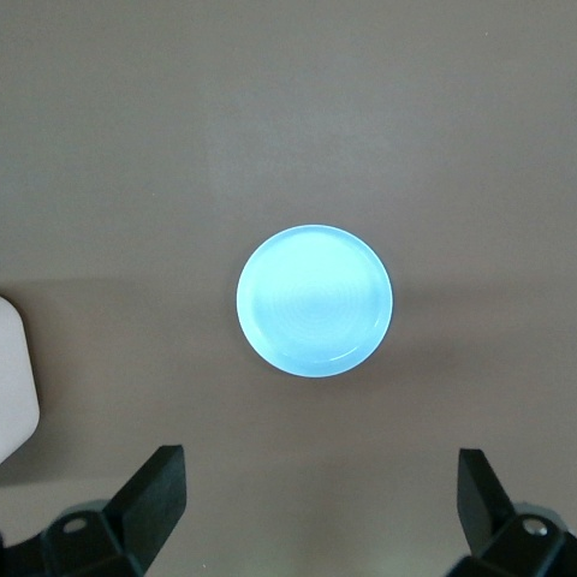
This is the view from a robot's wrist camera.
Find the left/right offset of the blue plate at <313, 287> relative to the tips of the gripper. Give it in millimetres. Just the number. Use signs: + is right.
-39
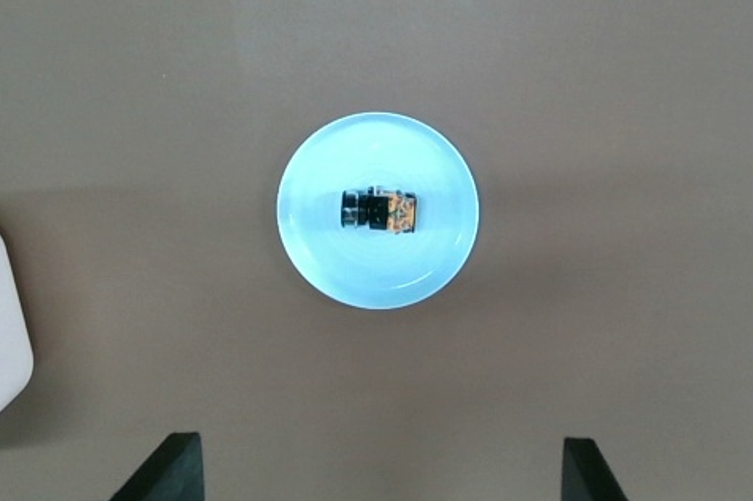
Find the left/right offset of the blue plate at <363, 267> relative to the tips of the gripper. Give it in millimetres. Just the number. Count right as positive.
-48
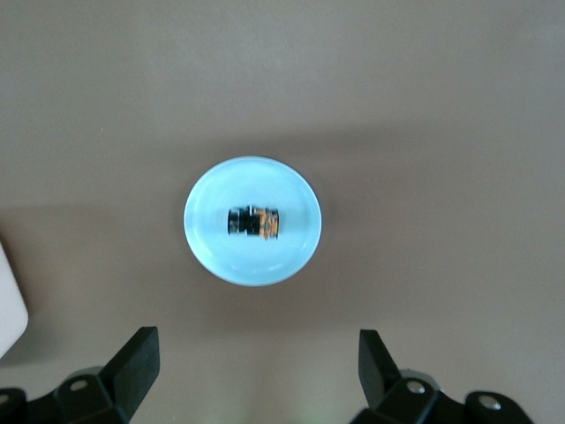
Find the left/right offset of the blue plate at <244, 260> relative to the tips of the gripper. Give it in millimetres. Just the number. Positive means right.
-45
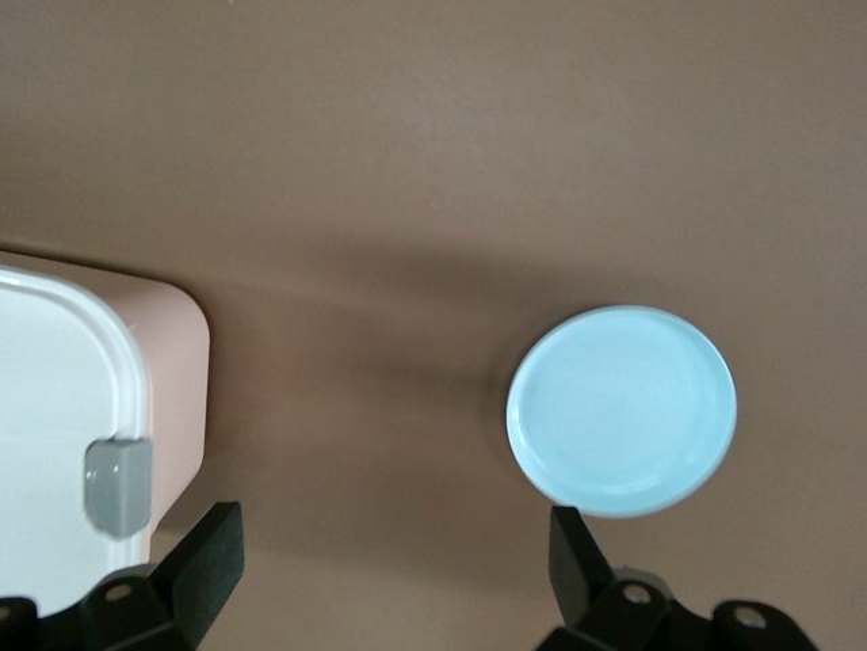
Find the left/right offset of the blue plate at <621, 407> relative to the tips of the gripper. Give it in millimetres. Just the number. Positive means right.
+170
